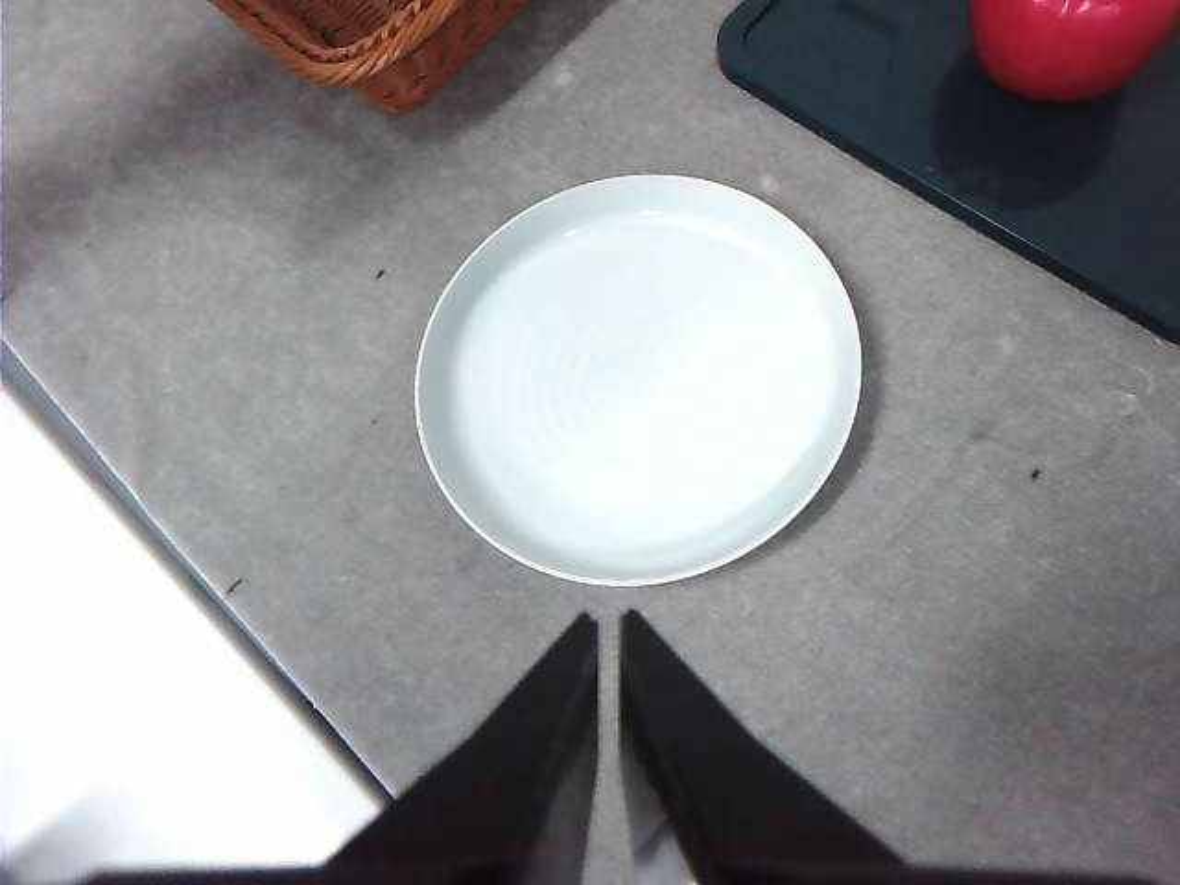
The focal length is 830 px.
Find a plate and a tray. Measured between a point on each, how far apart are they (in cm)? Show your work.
Plate: at (637, 377), depth: about 35.8 cm
Tray: at (1033, 166), depth: about 35.7 cm
Difference in the image plane: about 19.1 cm
Depth difference = 35.8 - 35.7 = 0.1 cm
Distance = sqrt(difference in the image plane^2 + depth difference^2) = sqrt(19.1^2 + 0.1^2) = 19.1 cm
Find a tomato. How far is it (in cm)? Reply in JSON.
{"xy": [1070, 39], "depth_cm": 31.8}
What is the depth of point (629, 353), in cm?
36.3
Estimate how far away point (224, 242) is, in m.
0.428
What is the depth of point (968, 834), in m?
0.283
